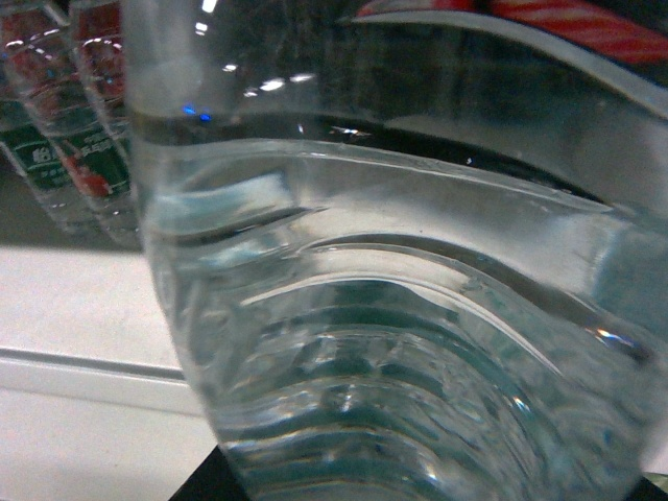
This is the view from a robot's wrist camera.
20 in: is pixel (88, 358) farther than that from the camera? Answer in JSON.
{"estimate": false}
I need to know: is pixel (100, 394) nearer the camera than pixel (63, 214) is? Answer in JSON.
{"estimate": true}
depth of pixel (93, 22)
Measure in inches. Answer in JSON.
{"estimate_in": 9.9}
